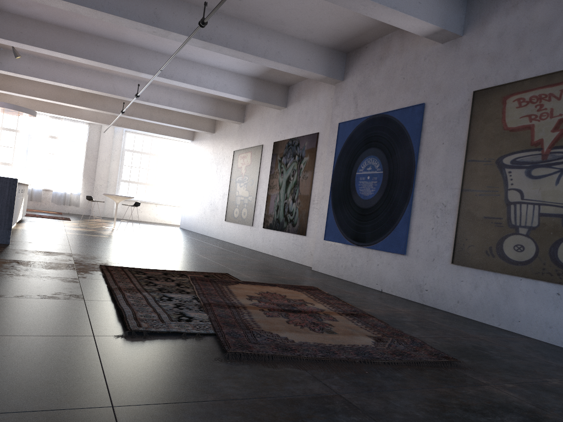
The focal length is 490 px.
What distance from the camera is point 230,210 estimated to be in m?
14.2

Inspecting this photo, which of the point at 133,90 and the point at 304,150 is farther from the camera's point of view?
the point at 133,90

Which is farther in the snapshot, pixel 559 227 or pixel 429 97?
pixel 429 97

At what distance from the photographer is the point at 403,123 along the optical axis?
7061mm

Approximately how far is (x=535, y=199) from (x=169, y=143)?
1897cm

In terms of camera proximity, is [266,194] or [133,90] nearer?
[266,194]

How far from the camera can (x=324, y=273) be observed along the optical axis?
8.54m

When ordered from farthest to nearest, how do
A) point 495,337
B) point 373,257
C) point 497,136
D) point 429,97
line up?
1. point 373,257
2. point 429,97
3. point 497,136
4. point 495,337

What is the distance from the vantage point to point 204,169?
17.2 m

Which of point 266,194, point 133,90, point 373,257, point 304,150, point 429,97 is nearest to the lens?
point 429,97

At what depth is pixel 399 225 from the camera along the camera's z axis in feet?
22.6

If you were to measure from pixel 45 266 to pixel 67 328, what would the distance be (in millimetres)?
2766

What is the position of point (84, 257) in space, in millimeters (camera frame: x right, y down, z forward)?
(-2954, 494, 6620)

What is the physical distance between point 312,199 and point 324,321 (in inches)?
226

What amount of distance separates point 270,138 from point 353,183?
4.61 m

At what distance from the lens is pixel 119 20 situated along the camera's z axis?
282 inches

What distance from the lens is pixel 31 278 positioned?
4620 mm

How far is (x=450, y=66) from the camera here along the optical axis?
6.35 metres

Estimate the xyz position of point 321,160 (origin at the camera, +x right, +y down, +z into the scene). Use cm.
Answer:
(38, -121, 964)

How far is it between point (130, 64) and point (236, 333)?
26.8ft

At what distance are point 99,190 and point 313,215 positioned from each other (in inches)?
535

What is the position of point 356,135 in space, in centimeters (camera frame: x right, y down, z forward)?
(91, -145, 816)

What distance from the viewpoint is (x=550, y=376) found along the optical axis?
3.44 meters
